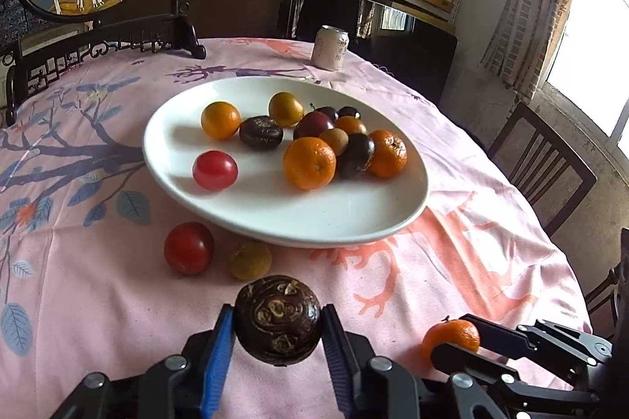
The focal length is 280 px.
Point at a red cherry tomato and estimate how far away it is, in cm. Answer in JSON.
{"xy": [190, 241], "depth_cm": 15.4}
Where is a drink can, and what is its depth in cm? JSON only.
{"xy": [331, 41], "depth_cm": 42.8}
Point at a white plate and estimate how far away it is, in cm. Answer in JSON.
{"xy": [366, 208], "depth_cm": 21.8}
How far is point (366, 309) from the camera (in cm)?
17.0
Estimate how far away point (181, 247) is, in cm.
15.2
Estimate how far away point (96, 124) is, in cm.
25.7
